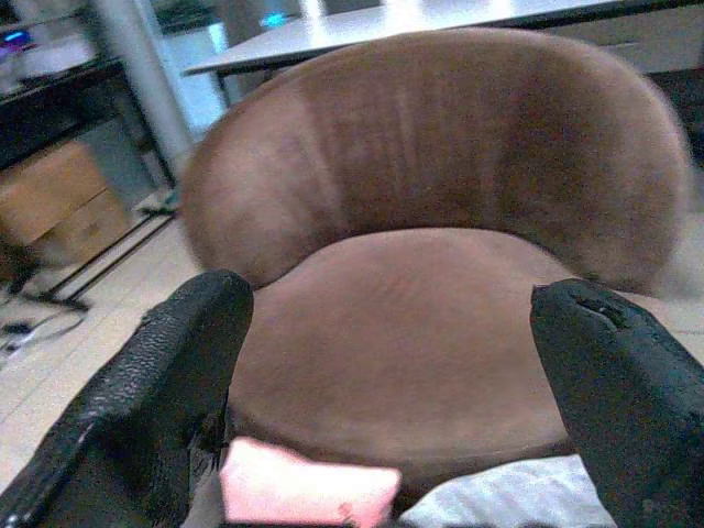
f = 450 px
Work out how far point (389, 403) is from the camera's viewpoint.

Roughly 59.8 cm from the viewpoint.

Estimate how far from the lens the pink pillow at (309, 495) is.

Depth: 59.1 cm.

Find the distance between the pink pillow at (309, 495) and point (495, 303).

That's roughly 38.9 cm.

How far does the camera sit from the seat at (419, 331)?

Roughly 67.2 cm.

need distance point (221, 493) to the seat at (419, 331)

Straight line: 41.5 cm.

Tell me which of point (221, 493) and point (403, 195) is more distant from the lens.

Point (403, 195) is further.

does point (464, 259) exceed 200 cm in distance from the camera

no

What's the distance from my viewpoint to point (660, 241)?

Roughly 63.7 cm.

